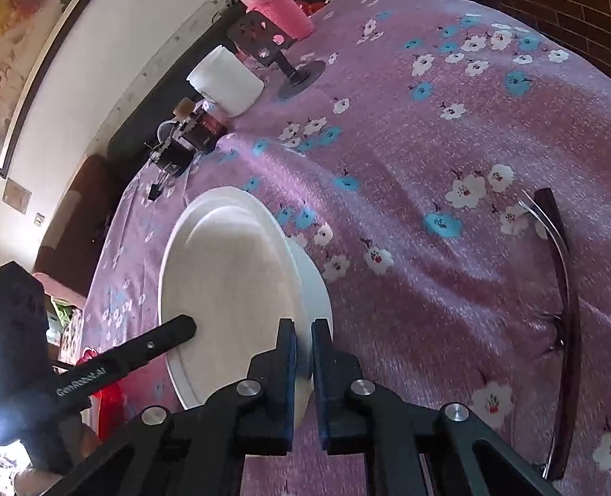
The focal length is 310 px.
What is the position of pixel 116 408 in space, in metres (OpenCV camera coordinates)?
(-0.231, 0.198, 0.281)

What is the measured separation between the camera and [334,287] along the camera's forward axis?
0.199 meters

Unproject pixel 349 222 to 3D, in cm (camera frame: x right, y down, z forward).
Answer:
(2.9, -1.7, 20.1)

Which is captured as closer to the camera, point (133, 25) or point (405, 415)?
point (405, 415)

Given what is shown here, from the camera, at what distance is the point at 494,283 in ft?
0.441

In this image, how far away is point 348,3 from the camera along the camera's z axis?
44.6 cm

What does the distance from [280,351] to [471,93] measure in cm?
22.8

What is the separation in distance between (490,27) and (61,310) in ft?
10.669

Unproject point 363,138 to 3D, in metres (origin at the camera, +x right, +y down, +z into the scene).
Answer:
(0.051, -0.094, 0.248)

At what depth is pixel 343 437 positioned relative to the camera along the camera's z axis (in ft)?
0.217

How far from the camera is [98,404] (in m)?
0.262

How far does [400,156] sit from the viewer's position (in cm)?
21.4

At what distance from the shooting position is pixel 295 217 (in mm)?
255

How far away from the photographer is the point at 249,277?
18.1cm

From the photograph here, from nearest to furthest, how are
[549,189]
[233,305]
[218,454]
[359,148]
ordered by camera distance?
[218,454]
[549,189]
[233,305]
[359,148]

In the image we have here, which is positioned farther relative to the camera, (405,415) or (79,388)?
(79,388)

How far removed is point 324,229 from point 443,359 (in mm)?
129

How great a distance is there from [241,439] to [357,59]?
381 mm

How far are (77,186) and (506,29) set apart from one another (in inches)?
80.02

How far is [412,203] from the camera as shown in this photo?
0.620 ft

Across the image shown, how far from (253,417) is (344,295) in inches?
4.96

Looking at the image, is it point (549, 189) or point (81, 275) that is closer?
point (549, 189)

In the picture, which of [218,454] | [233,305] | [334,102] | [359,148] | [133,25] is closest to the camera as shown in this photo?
[218,454]
